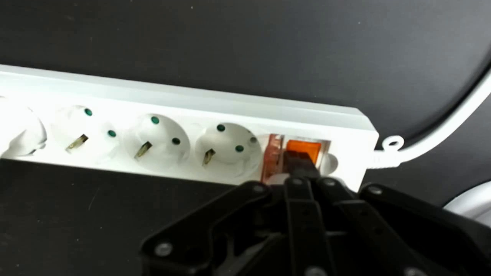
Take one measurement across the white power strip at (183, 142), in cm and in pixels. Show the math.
Physical span ≈ 6.0 cm
Opposite edges: (180, 178), (190, 88)
Apparent span = √((190 - 180)² + (178 - 88)²) = 91 px
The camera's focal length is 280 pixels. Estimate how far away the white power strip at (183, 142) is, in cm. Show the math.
Depth = focal length · physical span / apparent span = 280 · 6.0 / 91 = 18.5 cm
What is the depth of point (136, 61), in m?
0.190
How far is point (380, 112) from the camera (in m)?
0.199
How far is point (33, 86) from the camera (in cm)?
17.0
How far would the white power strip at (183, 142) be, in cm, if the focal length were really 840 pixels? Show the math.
Depth = focal length · physical span / apparent span = 840 · 6.0 / 91 = 55.4 cm
